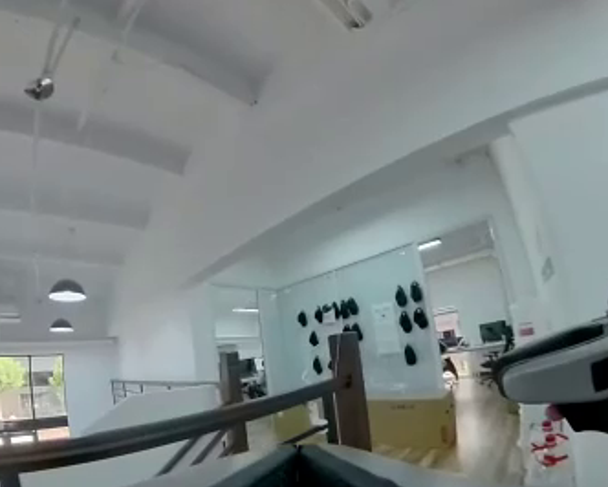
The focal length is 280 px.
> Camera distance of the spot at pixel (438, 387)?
2.73 m
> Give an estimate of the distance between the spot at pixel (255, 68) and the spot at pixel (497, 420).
4.70 m
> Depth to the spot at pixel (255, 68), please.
2.50 m
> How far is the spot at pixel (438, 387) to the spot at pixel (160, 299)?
4.01 m
